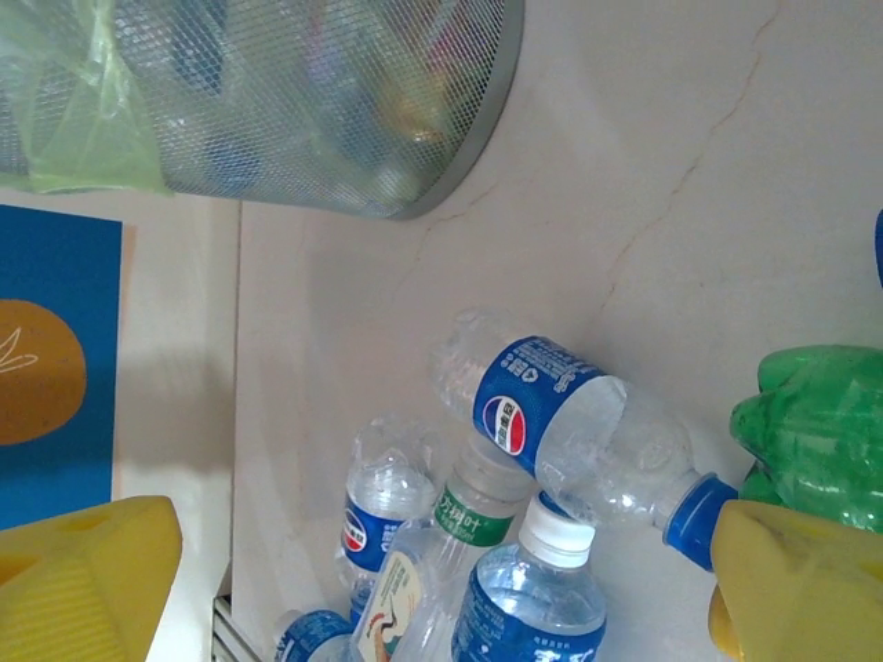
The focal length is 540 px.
right or left: to end up in the horizontal centre of the frame, which way does the blue cap located at 691,524 move?
Answer:
left
For the green bottle located at 810,428 to reach the white-capped bottle located at 534,606, which vertical direction in the image does it need to move?
Answer:
down
Depth check: is the green bottle located at 810,428 closer to or farther from the camera than the green label is? Answer closer or farther.
Answer:
closer
